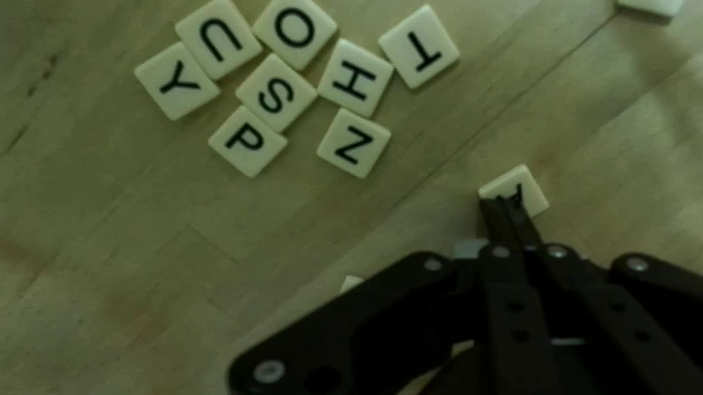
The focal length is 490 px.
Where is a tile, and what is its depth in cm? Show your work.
Pixel: (420, 47)
Endpoints: (402, 21), (438, 73)
Size in the image = √((438 − 402)² + (73 − 21)²) = 63 px
Actual size ≈ 1.9 cm
Distance = focal length × actual size ÷ size in the image = 490 × 1.9 ÷ 63 = 14.8 cm
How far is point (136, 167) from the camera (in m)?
0.163
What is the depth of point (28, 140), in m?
0.158
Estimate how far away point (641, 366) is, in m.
0.079
